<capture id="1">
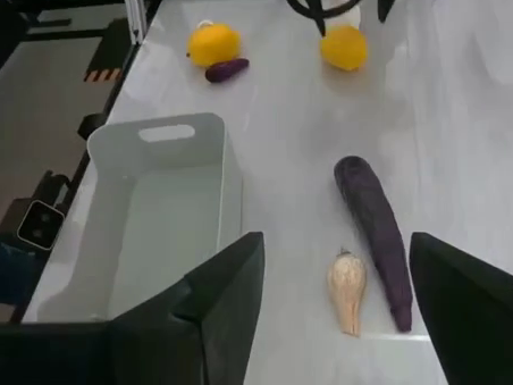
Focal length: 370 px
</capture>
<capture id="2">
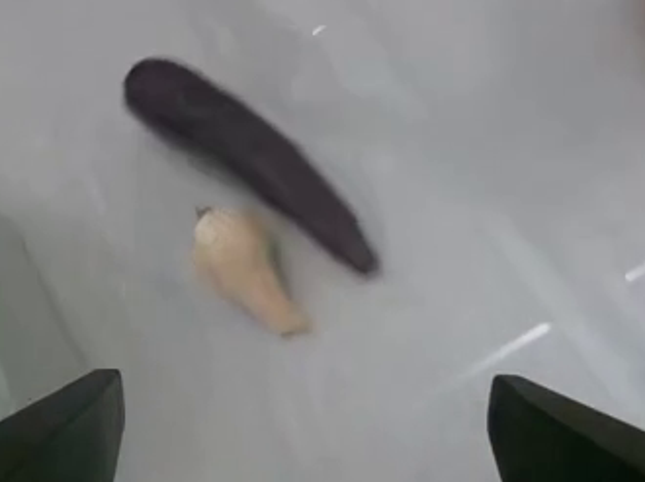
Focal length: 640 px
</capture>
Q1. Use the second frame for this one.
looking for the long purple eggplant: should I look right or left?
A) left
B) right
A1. A

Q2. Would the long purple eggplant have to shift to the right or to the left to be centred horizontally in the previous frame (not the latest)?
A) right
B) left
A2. B

